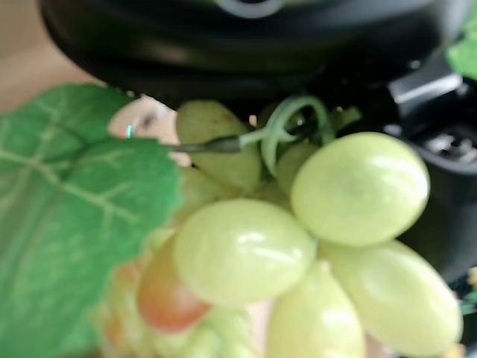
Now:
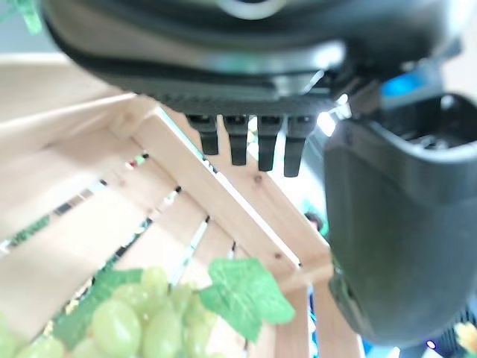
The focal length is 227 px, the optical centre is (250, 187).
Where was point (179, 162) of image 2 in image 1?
hidden
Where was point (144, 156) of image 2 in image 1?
hidden
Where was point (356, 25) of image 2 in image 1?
on the gripper
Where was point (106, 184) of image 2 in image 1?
hidden
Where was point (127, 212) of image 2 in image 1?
hidden
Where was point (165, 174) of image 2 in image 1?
hidden
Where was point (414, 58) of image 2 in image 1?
on the gripper
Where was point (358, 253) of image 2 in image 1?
on the gripper
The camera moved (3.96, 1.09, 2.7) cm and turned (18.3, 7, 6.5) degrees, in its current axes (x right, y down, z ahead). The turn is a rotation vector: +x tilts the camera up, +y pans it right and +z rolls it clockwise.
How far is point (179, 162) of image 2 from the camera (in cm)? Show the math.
In image 1: hidden, so can't triangulate
Estimated depth ~ 34.4 cm
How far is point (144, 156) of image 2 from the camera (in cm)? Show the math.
In image 1: hidden, so can't triangulate
Estimated depth ~ 34.4 cm
